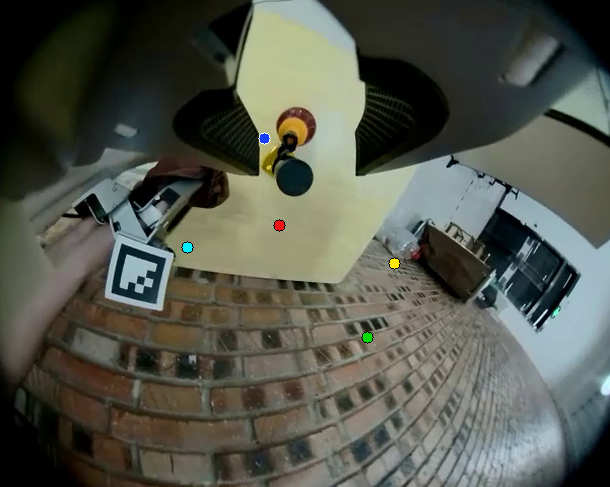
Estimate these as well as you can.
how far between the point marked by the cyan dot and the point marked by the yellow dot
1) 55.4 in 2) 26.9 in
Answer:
1)
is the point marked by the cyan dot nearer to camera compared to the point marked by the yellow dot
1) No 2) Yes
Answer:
2)
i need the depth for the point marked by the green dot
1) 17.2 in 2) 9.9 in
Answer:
1)
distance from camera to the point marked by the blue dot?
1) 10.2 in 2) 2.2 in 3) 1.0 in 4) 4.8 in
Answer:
1)
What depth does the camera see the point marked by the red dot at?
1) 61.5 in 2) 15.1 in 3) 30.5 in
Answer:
2)
